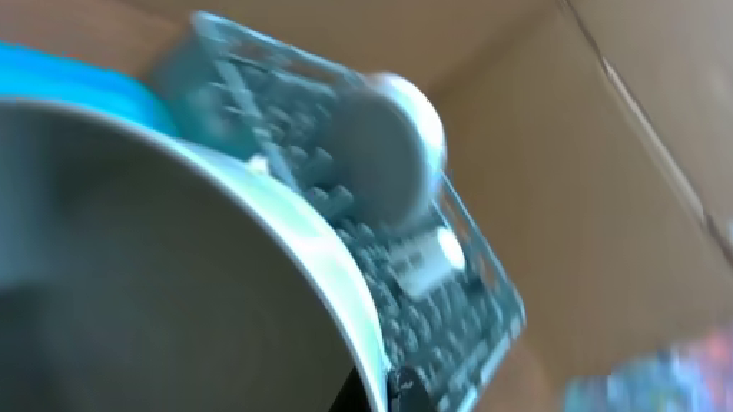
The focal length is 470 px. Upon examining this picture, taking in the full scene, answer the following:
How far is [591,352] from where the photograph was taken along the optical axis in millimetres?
995

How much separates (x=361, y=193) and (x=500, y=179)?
622 mm

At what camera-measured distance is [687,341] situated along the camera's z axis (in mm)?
906

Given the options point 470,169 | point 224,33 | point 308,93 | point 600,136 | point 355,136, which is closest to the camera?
point 224,33

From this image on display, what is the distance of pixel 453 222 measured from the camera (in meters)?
0.858

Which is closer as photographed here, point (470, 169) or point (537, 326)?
point (537, 326)

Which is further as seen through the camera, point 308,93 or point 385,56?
point 385,56

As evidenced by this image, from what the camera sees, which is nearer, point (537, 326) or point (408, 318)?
point (408, 318)

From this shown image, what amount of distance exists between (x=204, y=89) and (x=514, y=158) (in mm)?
805

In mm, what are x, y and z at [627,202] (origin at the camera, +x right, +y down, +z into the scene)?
(559, -8, 969)

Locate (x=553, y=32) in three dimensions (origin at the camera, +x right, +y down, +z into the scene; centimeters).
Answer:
(42.9, -39.8, 105.9)

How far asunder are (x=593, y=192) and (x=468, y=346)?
1.771 ft

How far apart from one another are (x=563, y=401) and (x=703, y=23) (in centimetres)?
85.3

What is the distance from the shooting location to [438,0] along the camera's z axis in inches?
34.07

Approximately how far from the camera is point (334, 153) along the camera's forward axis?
603 mm

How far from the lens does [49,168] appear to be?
0.355 feet

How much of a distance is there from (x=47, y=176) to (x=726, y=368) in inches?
45.05

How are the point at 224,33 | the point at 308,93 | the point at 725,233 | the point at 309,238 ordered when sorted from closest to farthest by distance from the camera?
the point at 309,238 → the point at 224,33 → the point at 308,93 → the point at 725,233

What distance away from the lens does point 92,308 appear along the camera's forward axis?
127mm

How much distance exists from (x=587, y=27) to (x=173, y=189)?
112.7 cm

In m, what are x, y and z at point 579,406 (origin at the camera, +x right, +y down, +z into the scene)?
(0.479, 0.453, 1.008)

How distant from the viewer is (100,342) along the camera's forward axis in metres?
0.129

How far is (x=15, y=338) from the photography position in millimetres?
121
